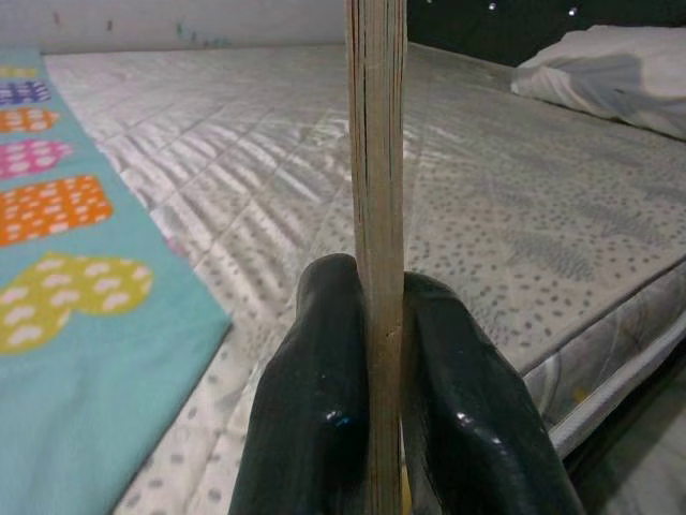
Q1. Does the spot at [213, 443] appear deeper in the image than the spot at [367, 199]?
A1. yes

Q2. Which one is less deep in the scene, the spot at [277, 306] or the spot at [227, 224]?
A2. the spot at [277, 306]

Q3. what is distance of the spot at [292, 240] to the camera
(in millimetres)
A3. approximately 432 millimeters

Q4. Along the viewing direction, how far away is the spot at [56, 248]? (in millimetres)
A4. approximately 394 millimeters

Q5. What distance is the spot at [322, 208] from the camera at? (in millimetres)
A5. approximately 490 millimeters

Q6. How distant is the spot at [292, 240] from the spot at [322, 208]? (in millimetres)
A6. approximately 75 millimeters

